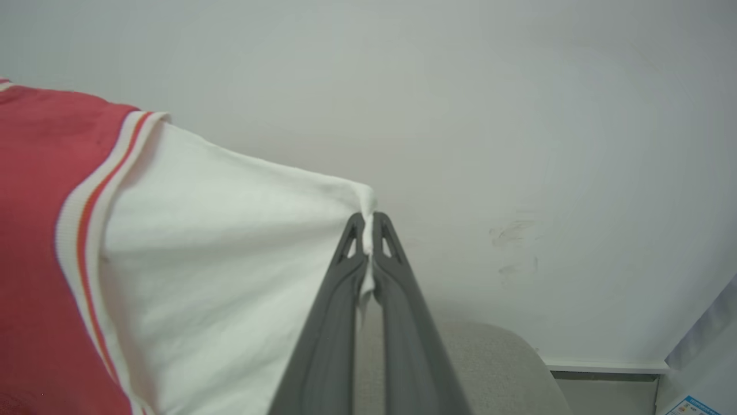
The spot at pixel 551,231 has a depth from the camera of 54.7 cm.
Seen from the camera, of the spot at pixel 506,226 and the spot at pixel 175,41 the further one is the spot at pixel 506,226.
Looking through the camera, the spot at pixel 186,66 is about 45.4 cm away.
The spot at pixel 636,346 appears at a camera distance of 67.3 cm.
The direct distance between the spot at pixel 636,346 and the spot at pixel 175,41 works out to 119.8 cm.
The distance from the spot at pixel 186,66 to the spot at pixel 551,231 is 72.9 cm.
